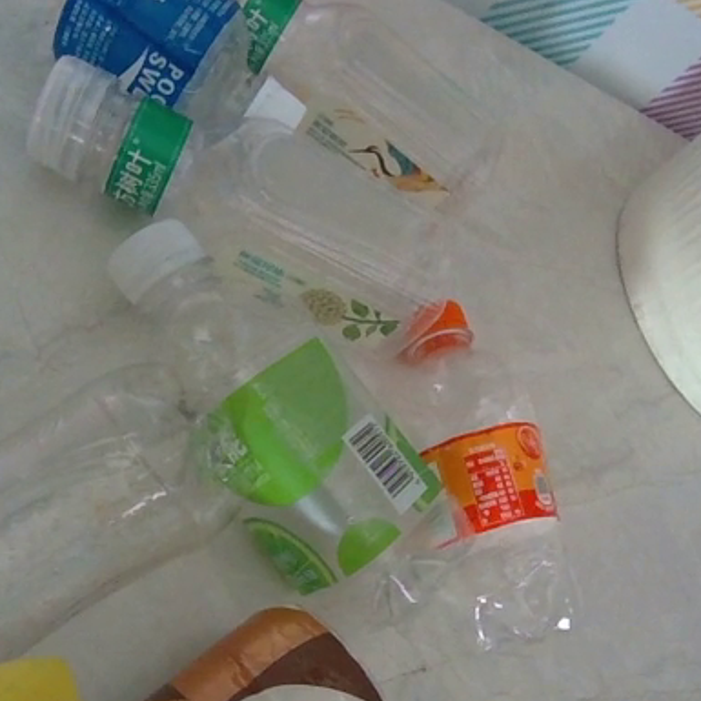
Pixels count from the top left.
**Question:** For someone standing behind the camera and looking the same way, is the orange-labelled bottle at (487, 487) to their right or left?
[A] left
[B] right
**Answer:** B

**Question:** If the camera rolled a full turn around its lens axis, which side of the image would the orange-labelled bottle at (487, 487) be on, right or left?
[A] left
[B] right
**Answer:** B

